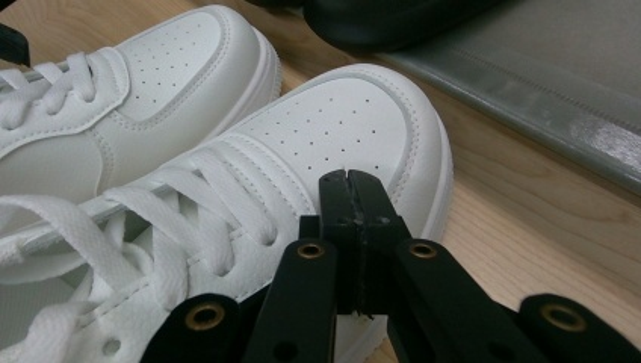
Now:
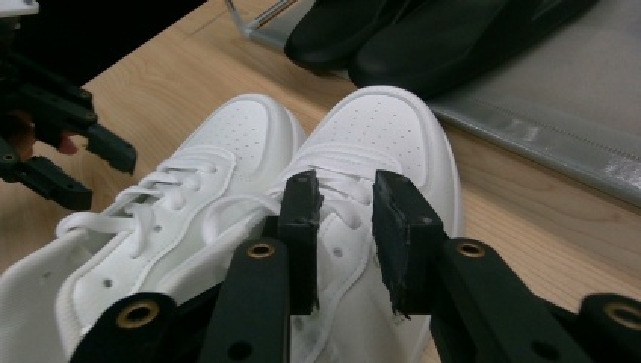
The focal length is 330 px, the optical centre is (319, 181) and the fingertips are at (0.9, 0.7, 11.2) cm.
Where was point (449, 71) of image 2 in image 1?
[432, 14]
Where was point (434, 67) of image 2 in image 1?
[413, 7]
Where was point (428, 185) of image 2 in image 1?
[400, 183]
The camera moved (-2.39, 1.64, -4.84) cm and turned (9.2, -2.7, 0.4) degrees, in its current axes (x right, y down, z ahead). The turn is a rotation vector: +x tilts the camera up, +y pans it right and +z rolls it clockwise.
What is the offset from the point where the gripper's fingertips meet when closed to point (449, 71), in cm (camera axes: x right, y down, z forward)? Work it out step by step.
Same point in image 1: (432, 14)
Lens distortion: small
Without the rotation = (432, 14) rotated by (-9.2, 2.7, -0.4) degrees = (441, 73)
Disparity in x = 441 - 449 = -8 px, too small to triangulate
Depth ~ 23.9 cm
Right of the camera = (x - centre x) * depth / focal length = (449 - 319) * 23.9 / 330 = 9.4 cm
Down from the camera = (y - centre y) * depth / focal length = (71 - 181) * 23.9 / 330 = -8.0 cm
Offset = (right, down, depth) - fingertips = (9.4, -8.0, 23.9) - (0.9, 0.7, 11.2) = (8.5, -8.7, 12.7) cm
Would the fingertips close on that exact spot? no
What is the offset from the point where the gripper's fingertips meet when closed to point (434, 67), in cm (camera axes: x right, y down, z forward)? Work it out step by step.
Same point in image 1: (413, 7)
Lens distortion: small
Without the rotation = (413, 7) rotated by (-9.2, 2.7, -0.4) degrees = (422, 67)
Disparity in x = 422 - 434 = -12 px
Pixels from centre = 422 - 319 = 103 px
Depth = (focal length * move right - pixels from centre * move ahead) / disparity = (330 * (-2.39) - 103 * (-4.84)) / (-12) = (-788.7 - (-498.52)) / (-12) = -290.18 / (-12) = 24.2 cm
Right of the camera = (x - centre x) * depth / focal length = (434 - 319) * 24.2 / 330 = 8.4 cm
Down from the camera = (y - centre y) * depth / focal length = (67 - 181) * 24.2 / 330 = -8.4 cm
Offset = (right, down, depth) - fingertips = (8.4, -8.4, 24.2) - (0.9, 0.7, 11.2) = (7.5, -9.1, 13.0) cm
Would the fingertips close on that exact spot? no
